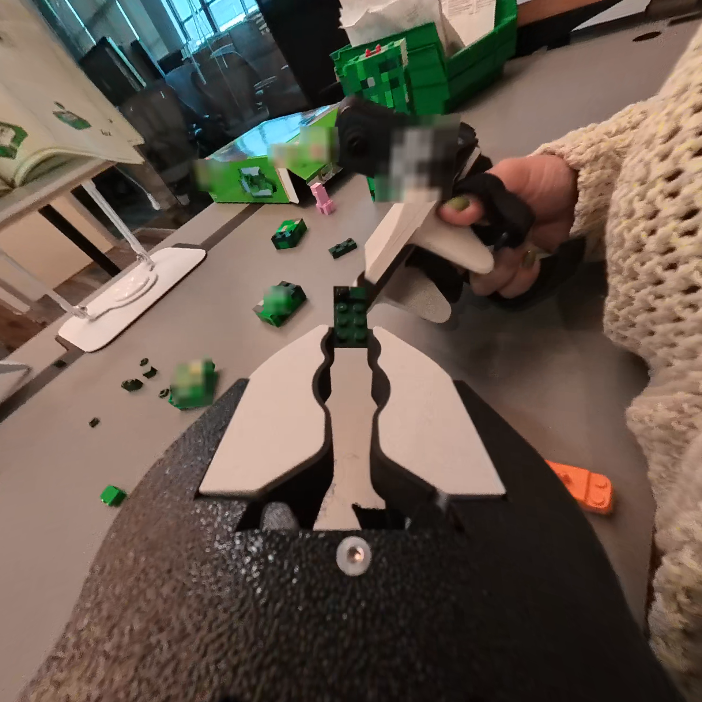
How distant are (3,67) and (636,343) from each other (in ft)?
2.08

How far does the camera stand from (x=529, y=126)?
41.4 cm

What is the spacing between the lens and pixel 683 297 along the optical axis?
0.328 feet

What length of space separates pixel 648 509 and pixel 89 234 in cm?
418.4

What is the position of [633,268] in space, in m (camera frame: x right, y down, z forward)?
(0.111, -0.032, 0.116)

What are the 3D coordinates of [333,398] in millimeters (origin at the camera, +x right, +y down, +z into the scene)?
(-13, 37, 230)

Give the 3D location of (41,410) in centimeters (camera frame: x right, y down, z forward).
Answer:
(-36.4, 6.9, 34.6)

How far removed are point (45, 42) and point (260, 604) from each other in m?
0.67

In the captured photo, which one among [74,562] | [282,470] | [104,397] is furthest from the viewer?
[104,397]

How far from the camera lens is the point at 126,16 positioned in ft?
11.99

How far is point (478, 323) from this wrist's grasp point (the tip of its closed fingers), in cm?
13.5

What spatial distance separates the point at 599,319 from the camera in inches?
7.98

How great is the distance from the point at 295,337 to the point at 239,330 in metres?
0.08

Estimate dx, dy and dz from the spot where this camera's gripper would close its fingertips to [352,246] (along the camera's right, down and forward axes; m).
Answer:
(0.002, -0.117, 0.211)

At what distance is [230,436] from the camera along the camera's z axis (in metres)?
0.07

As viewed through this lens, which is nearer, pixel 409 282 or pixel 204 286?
pixel 409 282

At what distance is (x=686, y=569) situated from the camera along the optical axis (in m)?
0.08

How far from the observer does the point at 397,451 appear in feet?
0.24

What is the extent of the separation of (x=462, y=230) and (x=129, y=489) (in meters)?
0.30

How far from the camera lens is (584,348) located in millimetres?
194

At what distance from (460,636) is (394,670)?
0.034 ft

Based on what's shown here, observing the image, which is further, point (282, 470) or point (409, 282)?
point (409, 282)

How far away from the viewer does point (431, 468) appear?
0.222 feet

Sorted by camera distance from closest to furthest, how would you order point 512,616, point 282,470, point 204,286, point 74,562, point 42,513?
point 512,616
point 282,470
point 74,562
point 42,513
point 204,286

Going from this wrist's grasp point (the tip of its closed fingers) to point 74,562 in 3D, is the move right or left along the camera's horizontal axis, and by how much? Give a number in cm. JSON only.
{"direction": "left", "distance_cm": 19.7}

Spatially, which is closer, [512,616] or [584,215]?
[512,616]

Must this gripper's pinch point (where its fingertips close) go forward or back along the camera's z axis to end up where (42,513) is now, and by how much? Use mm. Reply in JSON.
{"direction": "forward", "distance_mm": 102}
